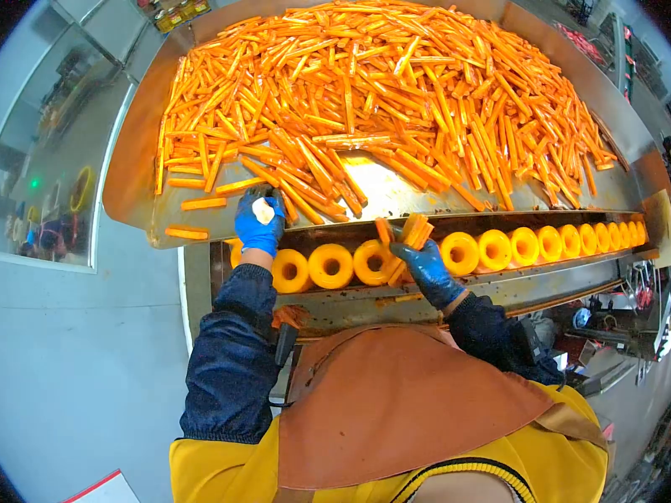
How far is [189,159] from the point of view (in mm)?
536

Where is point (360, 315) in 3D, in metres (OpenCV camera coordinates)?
(0.067, 0.168, 0.667)

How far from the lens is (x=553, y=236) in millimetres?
454

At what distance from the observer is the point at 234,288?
1.122 ft

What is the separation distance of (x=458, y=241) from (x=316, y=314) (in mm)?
403

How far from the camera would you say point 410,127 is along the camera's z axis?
46.6 cm

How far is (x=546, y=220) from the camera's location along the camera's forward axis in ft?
2.221

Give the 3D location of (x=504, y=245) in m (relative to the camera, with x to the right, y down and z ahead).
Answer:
(0.364, -0.014, 0.471)

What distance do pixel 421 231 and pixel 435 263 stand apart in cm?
5.7

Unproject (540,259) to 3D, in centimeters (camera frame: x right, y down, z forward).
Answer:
(48.6, 1.5, 47.0)

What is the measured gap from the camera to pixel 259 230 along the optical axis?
43.0cm

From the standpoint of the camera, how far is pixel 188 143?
0.537 metres

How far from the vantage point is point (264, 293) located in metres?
0.359

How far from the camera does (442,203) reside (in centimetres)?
46.6

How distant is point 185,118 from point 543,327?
187.8cm

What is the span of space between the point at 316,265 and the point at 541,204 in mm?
517
